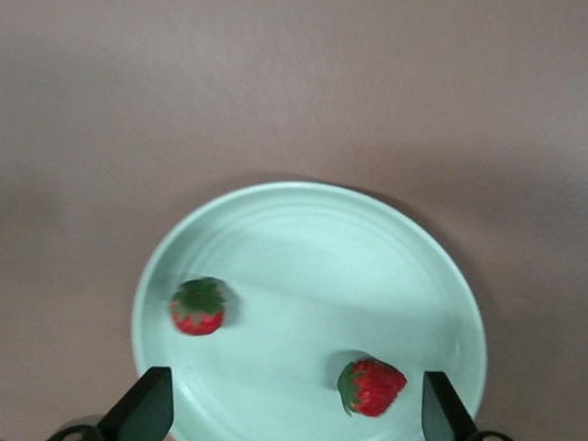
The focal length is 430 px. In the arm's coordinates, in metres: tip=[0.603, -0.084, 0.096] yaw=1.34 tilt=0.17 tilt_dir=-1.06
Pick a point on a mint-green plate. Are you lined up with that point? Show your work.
Mint-green plate: pixel (335, 279)
Spot straight below the gripper: (327, 303)
Error right in the picture ~ 0.005 m
Error up in the picture ~ 0.017 m
Picture right, in the arm's axes = (cos(yaw), sin(yaw)) = (cos(1.34), sin(1.34)) = (0.229, 0.973)
Picture up, in the arm's axes = (-sin(yaw), cos(yaw)) = (-0.973, 0.229)
Move = error right * picture right + error up * picture up = 0.005 * (0.229, 0.973) + 0.017 * (-0.973, 0.229) = (-0.015, 0.009) m
Target = tip + move = (0.603, -0.084) + (-0.015, 0.009) = (0.588, -0.075) m
Length of the move = sqrt((-0.015)**2 + 0.009**2) = 0.017 m
Lined up (within 0.02 m)? 0.017 < 0.02, so yes
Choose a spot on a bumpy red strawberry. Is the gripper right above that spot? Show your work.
Bumpy red strawberry: pixel (371, 383)
Spot straight below the gripper: (327, 303)
Error right in the picture ~ 0.027 m
Error up in the picture ~ -0.042 m
Picture right, in the arm's axes = (cos(yaw), sin(yaw)) = (cos(1.34), sin(1.34)) = (0.229, 0.973)
Picture up, in the arm's axes = (-sin(yaw), cos(yaw)) = (-0.973, 0.229)
Move = error right * picture right + error up * picture up = 0.027 * (0.229, 0.973) + (-0.042) * (-0.973, 0.229) = (0.047, 0.017) m
Target = tip + move = (0.603, -0.084) + (0.047, 0.017) = (0.650, -0.067) m
Length of the move = sqrt(0.047**2 + 0.017**2) = 0.050 m
Lined up (within 0.02 m)? 0.050 >= 0.02, so no
